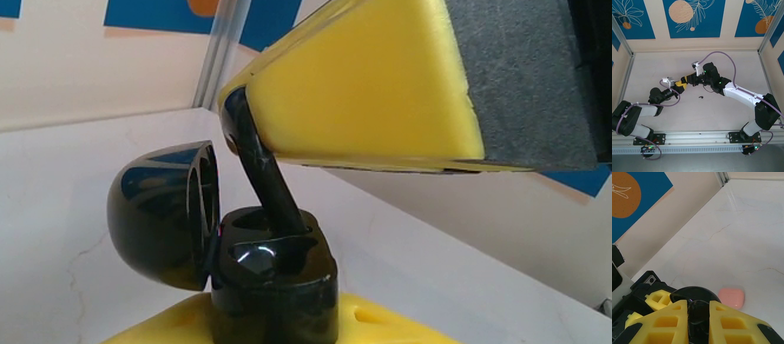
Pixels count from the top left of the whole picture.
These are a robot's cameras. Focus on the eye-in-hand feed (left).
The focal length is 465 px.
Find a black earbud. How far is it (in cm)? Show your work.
Location: (267, 173)
Endpoints: (227, 97), (291, 235)
Apparent size = √((291 − 227)² + (235 − 97)²) = 152 px
True size ≈ 2.9 cm
Depth = focal length × true size / apparent size = 465 × 2.9 / 152 = 8.9 cm
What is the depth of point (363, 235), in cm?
59.3
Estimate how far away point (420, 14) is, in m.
0.07
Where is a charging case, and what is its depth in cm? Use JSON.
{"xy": [275, 287], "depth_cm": 6.9}
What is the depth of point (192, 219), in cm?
7.2
